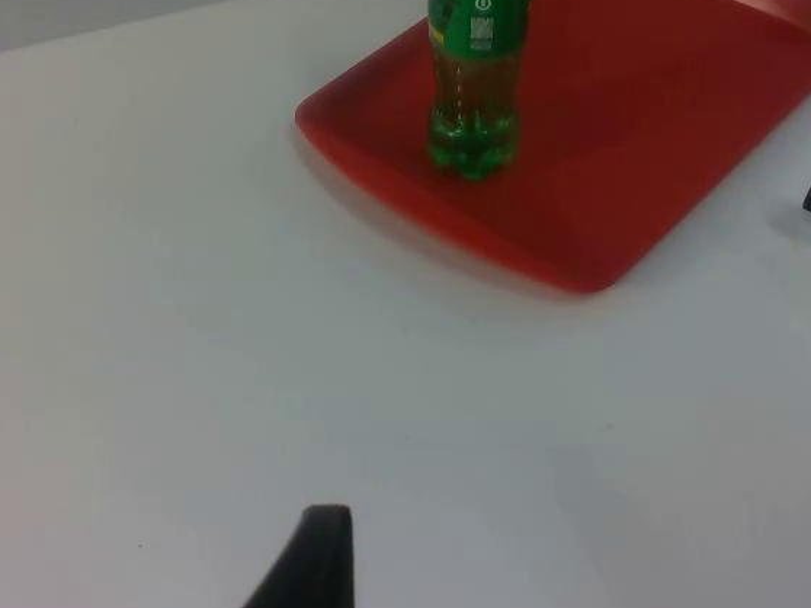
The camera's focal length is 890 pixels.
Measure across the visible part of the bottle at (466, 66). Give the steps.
Actual size ≈ 4.9 cm
Edges: (435, 66), (519, 66)
Size in the image = 519 - 435 = 84 px
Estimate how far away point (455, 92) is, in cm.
53.7
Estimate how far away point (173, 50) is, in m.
0.694
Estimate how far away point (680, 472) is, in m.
0.441
